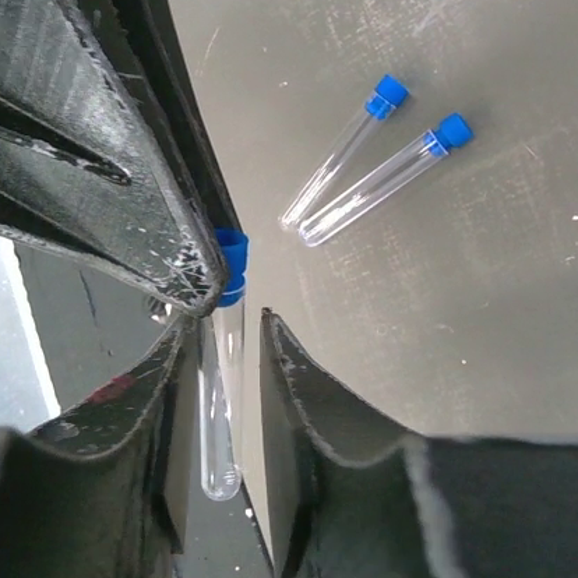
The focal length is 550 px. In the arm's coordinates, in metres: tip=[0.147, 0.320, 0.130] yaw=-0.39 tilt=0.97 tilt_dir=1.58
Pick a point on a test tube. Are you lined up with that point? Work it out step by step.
Test tube: pixel (432, 145)
Going straight down, the gripper lands at: (360, 294)
Offset right in the picture ≈ 0.033 m
Offset up in the picture ≈ 0.064 m
Picture right, in the arm's axes = (cos(yaw), sin(yaw)) = (cos(-0.39), sin(-0.39)) = (0.925, -0.380)
Picture up, in the arm's axes = (-sin(yaw), cos(yaw)) = (0.380, 0.925)
Move = offset right × picture right + offset up × picture up = 0.033 × (0.925, -0.380) + 0.064 × (0.380, 0.925) = (0.055, 0.047) m
New position = tip + move = (0.147, 0.320) + (0.055, 0.047) = (0.202, 0.367) m
Distance to move = √(0.055² + 0.047²) = 0.072 m
Lined up (within 0.02 m)? 0.072 ≥ 0.02, so no
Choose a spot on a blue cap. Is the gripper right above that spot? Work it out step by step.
Blue cap: pixel (233, 240)
Going straight down, the gripper lands at: (360, 294)
Offset right in the picture ≈ 0.008 m, ignoring height (the point only appears left of the landing spot because of the viewpoint)
Offset up in the picture ≈ 0.023 m
Picture right, in the arm's axes = (cos(yaw), sin(yaw)) = (cos(-0.39), sin(-0.39)) = (0.925, -0.380)
Picture up, in the arm's axes = (-sin(yaw), cos(yaw)) = (0.380, 0.925)
Move = offset right × picture right + offset up × picture up = 0.008 × (0.925, -0.380) + 0.023 × (0.380, 0.925) = (0.016, 0.018) m
New position = tip + move = (0.147, 0.320) + (0.016, 0.018) = (0.163, 0.338) m
Distance to move = √(0.016² + 0.018²) = 0.024 m
Lined up (within 0.02 m)? 0.024 ≥ 0.02, so no
